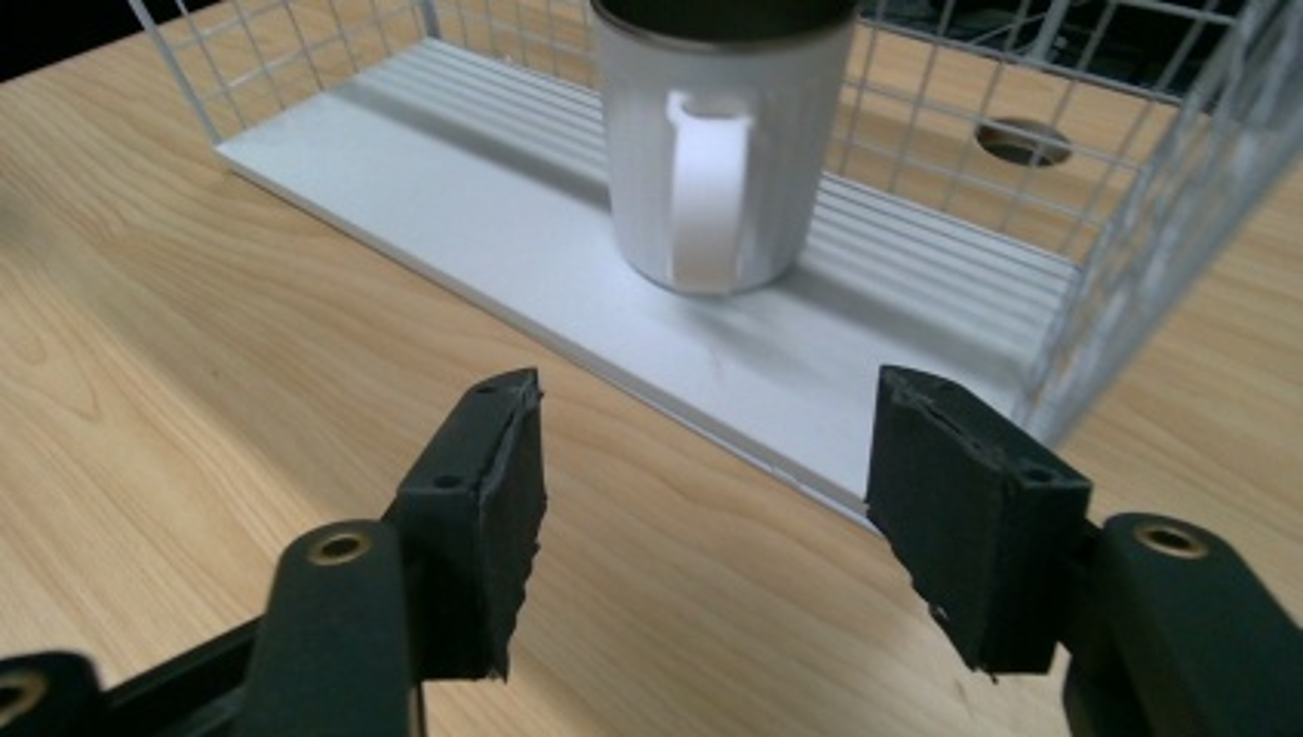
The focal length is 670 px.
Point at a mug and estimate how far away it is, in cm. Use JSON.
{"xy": [720, 69], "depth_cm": 19.1}
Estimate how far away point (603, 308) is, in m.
0.27
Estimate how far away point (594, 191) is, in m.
0.31
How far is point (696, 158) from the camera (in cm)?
18.4
